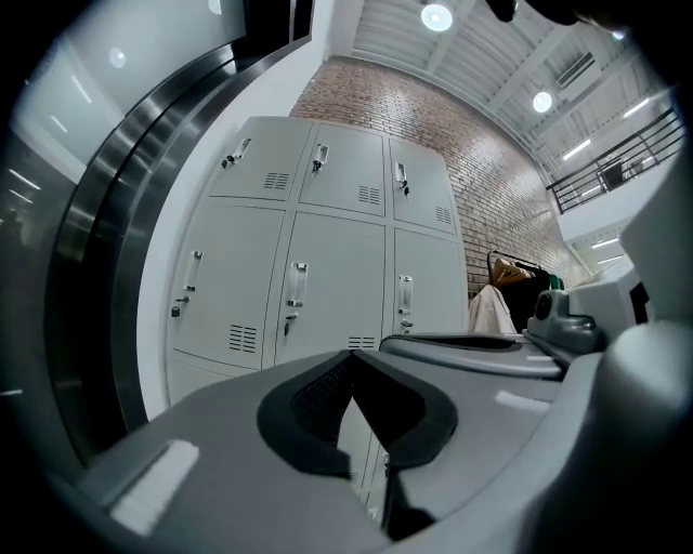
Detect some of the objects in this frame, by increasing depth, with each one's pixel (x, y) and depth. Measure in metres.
gray metal locker: [231, 259]; 0.364 m
gray metal locker: [332, 294]; 0.399 m
gray metal locker: [266, 153]; 0.441 m
gray metal locker: [428, 275]; 0.464 m
gray metal locker: [345, 169]; 0.484 m
gray metal locker: [420, 177]; 0.546 m
beige hanging cloth: [489, 314]; 0.682 m

